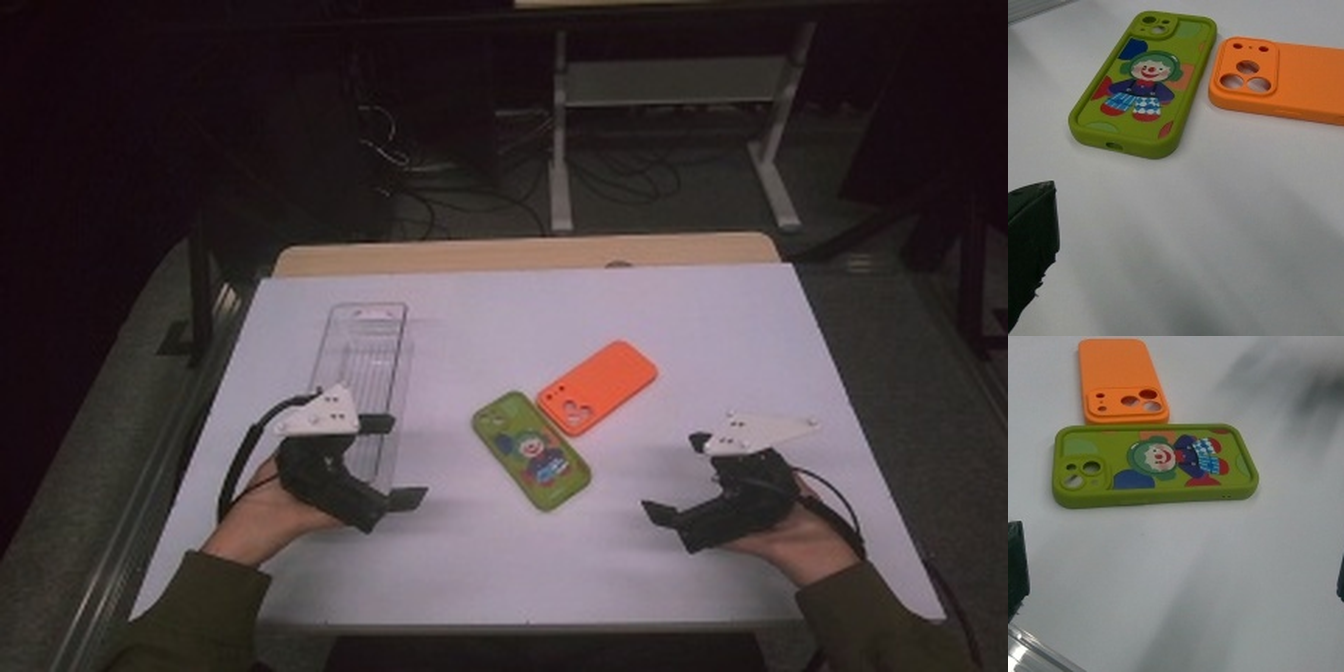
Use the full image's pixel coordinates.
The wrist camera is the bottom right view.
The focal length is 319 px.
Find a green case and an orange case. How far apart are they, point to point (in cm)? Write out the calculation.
Green case: pixel (1155, 467), depth ≈ 22.5 cm
Orange case: pixel (1119, 380), depth ≈ 29.7 cm
Difference across the image ≈ 9.7 cm
Depth difference = 29.7 − 22.5 = 7.2 cm
Distance = √(difference across the image² + depth difference²) = √(9.7² + 7.2²) = 12.1 cm
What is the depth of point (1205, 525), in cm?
21.3
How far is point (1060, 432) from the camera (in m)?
0.237
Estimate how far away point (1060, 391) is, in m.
0.294
